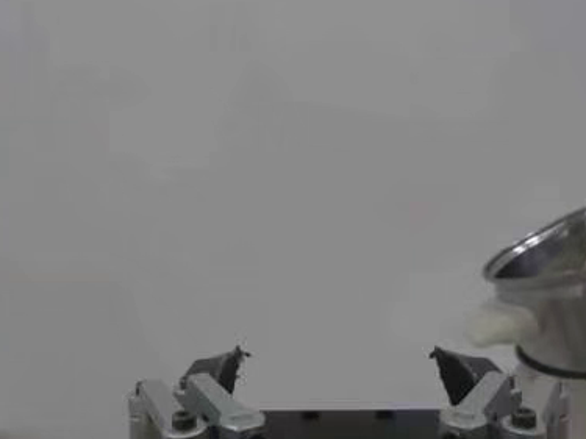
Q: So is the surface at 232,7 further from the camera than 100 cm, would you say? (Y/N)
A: N
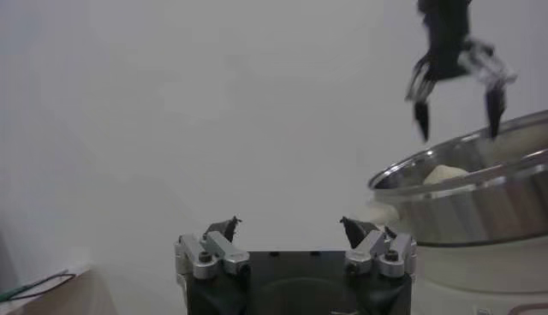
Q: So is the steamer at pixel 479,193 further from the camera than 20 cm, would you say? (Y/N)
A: Y
